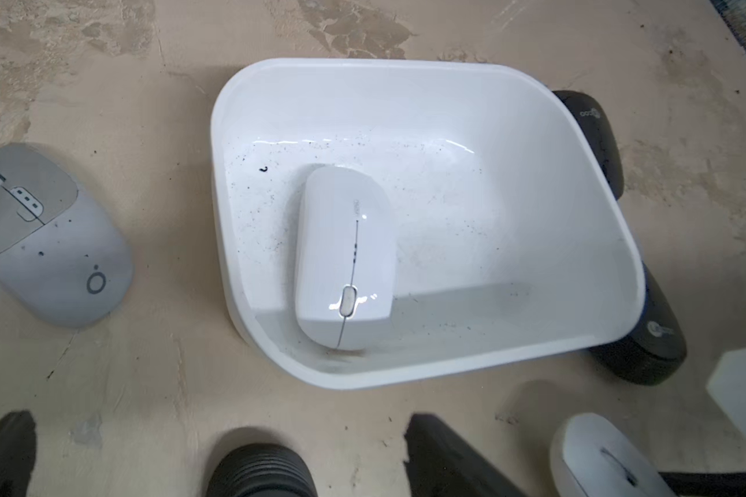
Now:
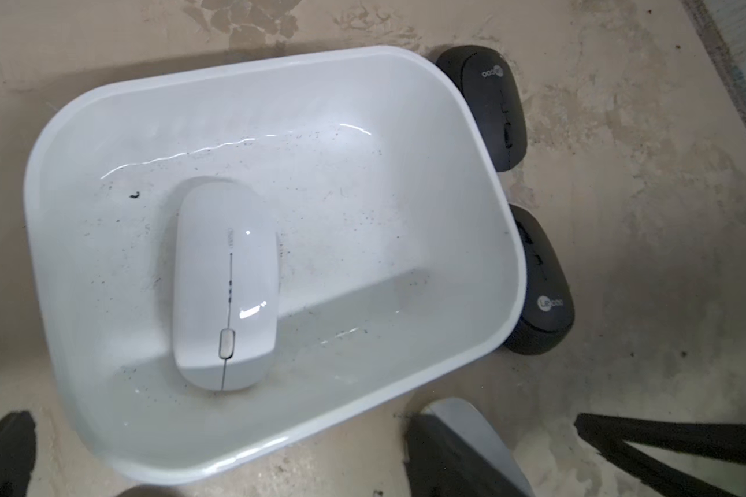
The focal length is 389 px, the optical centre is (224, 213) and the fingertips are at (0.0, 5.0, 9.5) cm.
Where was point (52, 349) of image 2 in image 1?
[228, 261]
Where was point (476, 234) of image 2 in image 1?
[586, 245]
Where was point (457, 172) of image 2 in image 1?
[565, 188]
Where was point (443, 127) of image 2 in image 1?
[555, 145]
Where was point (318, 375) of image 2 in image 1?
[425, 348]
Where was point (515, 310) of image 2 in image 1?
[635, 309]
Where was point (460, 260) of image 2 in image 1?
[567, 270]
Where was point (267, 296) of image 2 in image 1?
[386, 268]
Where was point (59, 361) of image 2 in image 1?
[231, 273]
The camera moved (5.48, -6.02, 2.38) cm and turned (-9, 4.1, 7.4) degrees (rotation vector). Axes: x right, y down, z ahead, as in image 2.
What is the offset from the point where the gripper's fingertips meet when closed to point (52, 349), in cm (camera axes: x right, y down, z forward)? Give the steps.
In image 1: (228, 261)
Lens distortion: small
With the camera's turn undone = (228, 261) rotated by (9, -4.1, -7.4) degrees = (202, 201)
Disparity in x = 202 - 52 = 150 px
Pixels from centre = 202 - 224 = -22 px
Depth = (focal length * move right - pixels from centre * move ahead) / disparity = (389 * 5.48 - (-22) * 2.38) / 150 = (2131.72 - (-52.36)) / 150 = 2184.08 / 150 = 14.6 cm
Right of the camera ~ -6.4 cm
Down from the camera ~ 4.8 cm
Offset = (right, down, depth) - fingertips = (-6.4, 4.8, 14.6) - (0.0, 5.0, 9.5) = (-6.4, -0.2, 5.1) cm
Would the fingertips close on that exact spot? no
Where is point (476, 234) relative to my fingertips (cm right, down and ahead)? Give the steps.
In image 1: (586, 245)
Lens distortion: small
With the camera's turn undone = (586, 245) rotated by (9, -4.1, -7.4) degrees = (537, 141)
Disparity in y = 141 - 234 = -93 px
Pixels from centre = 141 - 213 = -72 px
Depth = (focal length * move down - pixels from centre * move ahead) / disparity = (389 * (-6.02) - (-72) * 2.38) / (-93) = (-2341.78 - (-171.36)) / (-93) = -2170.42 / (-93) = 23.3 cm
Right of the camera = (x - centre x) * depth / focal length = (476 - 224) * 23.3 / 389 = 15.1 cm
Down from the camera = (y - centre y) * depth / focal length = (234 - 213) * 23.3 / 389 = 1.3 cm
Offset = (right, down, depth) - fingertips = (15.1, 1.3, 23.3) - (0.0, 5.0, 9.5) = (15.1, -3.7, 13.8) cm
Would the fingertips close on that exact spot? no
